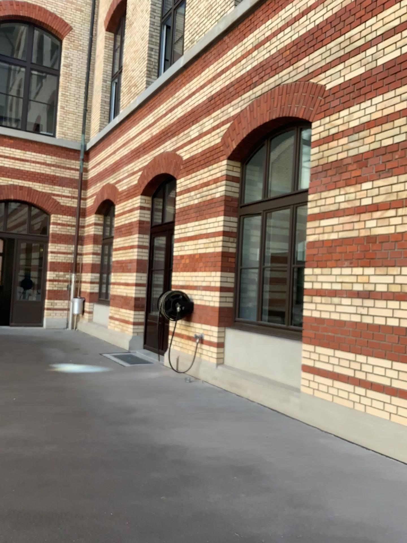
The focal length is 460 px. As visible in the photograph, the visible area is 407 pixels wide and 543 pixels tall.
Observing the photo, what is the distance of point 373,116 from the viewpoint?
13.6 ft

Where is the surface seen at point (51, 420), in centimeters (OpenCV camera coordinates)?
(-147, 143, 436)

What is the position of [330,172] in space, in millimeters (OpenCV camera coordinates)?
(1271, -986, 4590)

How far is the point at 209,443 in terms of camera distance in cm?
393

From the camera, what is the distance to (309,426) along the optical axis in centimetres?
448

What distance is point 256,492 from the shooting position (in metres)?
3.04

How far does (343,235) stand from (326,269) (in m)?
0.39

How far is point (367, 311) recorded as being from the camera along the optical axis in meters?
4.09

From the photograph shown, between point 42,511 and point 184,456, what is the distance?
3.94 ft

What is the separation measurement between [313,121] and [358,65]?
27.2 inches

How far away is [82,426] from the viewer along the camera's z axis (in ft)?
13.9

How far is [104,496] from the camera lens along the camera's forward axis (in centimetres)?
293

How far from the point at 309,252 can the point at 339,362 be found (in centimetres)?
118

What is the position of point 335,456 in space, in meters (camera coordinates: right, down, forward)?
(1.06, 1.50, 3.69)

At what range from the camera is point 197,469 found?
11.1 ft

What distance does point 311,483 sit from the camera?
3178mm
